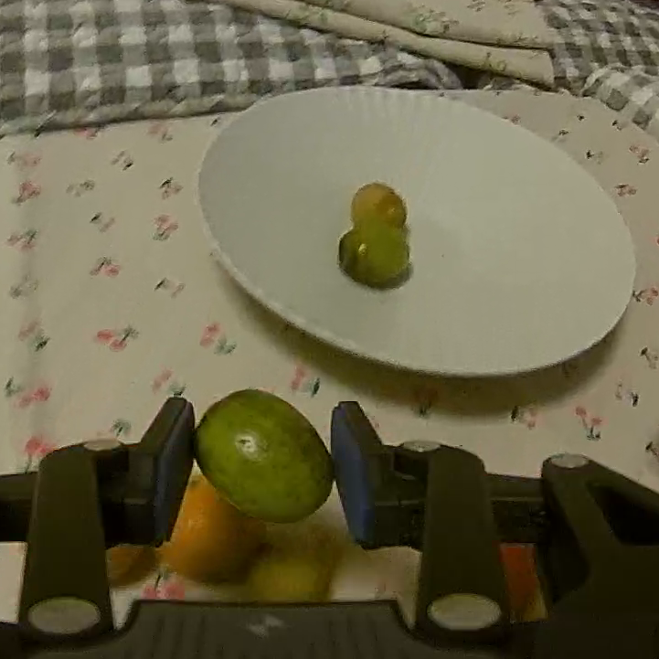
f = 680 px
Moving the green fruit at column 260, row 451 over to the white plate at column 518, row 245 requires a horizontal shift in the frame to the right.
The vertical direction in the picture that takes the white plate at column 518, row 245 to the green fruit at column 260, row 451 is down.
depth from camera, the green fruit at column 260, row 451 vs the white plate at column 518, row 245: closer
